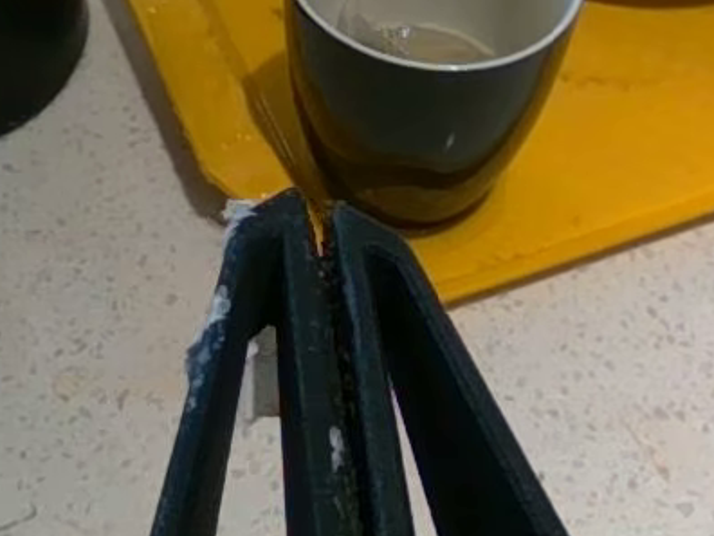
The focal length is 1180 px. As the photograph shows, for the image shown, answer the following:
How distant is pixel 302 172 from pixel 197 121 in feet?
0.134

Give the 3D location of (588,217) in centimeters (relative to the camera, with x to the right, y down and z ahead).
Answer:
(8.1, -1.8, 43.3)

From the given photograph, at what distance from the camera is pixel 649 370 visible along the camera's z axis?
40.2 cm

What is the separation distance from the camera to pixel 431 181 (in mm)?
390

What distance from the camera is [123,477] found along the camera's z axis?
0.362 m

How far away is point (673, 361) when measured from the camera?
40.5cm

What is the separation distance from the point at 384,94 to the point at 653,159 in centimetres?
14.4

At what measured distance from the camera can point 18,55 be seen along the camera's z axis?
1.367 ft

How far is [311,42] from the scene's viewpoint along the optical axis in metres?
0.349

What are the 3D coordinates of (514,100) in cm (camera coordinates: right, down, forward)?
(4.6, -5.0, 36.0)

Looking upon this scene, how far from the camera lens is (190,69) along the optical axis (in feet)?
1.384

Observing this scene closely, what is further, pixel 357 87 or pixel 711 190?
pixel 711 190

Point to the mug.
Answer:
[431,47]

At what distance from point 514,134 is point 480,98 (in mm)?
38

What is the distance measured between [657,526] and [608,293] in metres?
0.085

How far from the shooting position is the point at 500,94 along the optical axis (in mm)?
353
